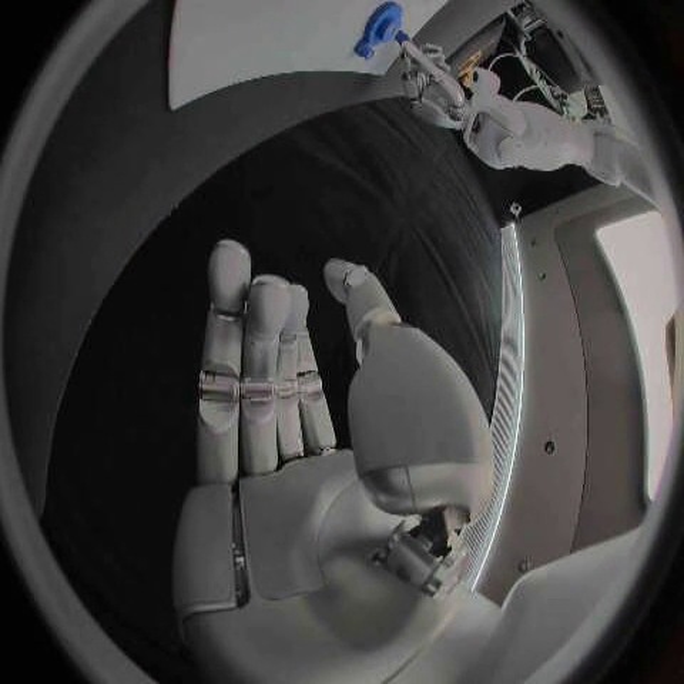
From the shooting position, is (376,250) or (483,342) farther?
(483,342)

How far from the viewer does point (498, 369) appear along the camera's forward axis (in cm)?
141.6

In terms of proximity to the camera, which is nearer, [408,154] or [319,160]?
[319,160]

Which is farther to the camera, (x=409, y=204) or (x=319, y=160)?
(x=409, y=204)

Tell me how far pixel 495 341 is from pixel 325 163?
176.9cm

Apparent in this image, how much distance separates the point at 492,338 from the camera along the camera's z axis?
137.0cm

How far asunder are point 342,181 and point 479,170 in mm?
2621

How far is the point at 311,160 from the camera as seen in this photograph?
2.174 ft

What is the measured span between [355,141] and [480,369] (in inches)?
57.77

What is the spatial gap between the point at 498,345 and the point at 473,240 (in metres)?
0.817

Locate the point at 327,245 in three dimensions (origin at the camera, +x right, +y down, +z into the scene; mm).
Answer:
(-34, -278, 659)

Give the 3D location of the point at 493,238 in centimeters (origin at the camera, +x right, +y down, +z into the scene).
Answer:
(193.7, -102.2, 176.9)

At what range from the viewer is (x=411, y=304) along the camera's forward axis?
87.1 cm

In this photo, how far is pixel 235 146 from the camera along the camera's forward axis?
0.156m

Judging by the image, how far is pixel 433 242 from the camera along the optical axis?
1.029 m

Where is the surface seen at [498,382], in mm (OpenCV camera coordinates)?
(1473, 295, 1375)

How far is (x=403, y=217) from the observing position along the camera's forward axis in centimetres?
91.8

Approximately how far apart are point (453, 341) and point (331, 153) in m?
1.048

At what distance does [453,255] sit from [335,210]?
92.9 centimetres

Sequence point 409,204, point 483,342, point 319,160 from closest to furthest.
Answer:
1. point 319,160
2. point 409,204
3. point 483,342

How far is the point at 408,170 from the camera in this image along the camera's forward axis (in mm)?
1004

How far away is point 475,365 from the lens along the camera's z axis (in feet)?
3.790

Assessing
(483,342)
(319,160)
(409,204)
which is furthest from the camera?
(483,342)
